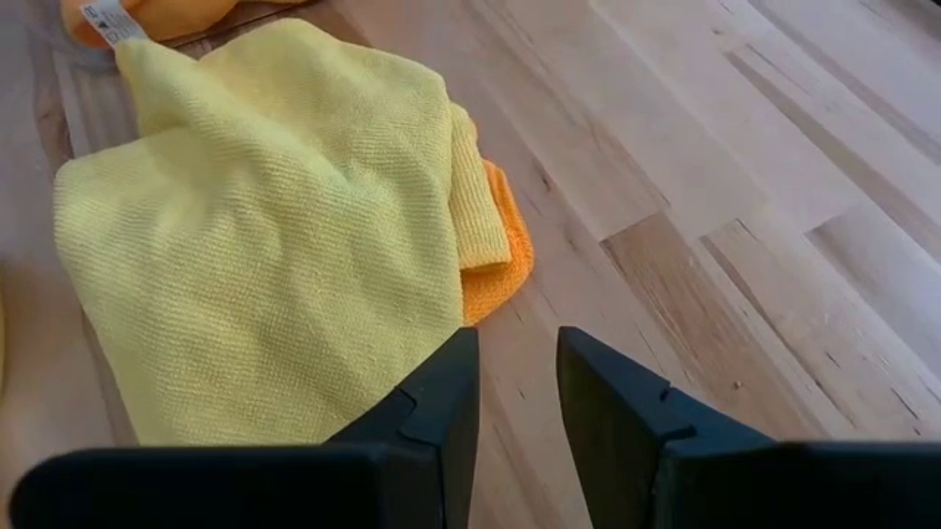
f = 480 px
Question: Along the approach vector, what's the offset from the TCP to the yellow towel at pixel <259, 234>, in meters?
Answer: about 0.071 meters

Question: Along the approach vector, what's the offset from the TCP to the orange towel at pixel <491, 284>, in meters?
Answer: about 0.092 meters

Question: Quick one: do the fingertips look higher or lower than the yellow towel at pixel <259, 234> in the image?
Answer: lower

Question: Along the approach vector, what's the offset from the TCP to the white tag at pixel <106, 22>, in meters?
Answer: about 0.199 meters

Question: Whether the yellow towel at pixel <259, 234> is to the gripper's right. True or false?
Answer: false

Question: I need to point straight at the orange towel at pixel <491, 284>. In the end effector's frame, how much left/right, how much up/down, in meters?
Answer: 0.006 meters left; 0.023 meters down

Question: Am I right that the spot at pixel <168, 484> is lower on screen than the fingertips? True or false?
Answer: true

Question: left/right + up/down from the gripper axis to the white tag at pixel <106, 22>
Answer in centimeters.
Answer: 22.1 centimeters left; 9.0 centimeters up

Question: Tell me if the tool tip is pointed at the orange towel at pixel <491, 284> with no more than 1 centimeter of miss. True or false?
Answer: false

